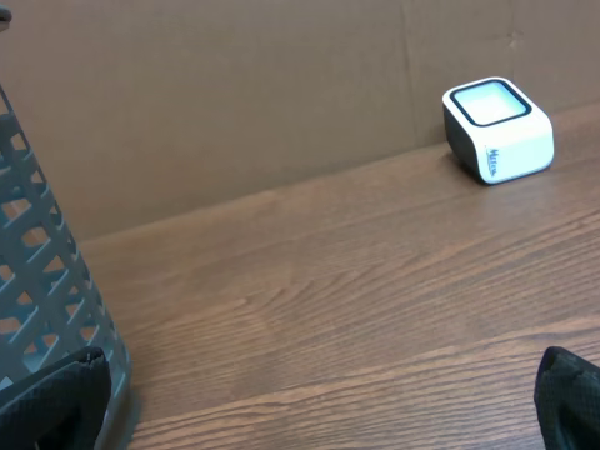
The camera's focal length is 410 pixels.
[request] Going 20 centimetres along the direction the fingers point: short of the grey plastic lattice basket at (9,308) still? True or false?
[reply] False
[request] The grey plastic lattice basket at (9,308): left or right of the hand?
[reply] Left
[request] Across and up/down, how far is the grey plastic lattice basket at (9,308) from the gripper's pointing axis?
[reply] Left 15.3 centimetres, then down 5.4 centimetres
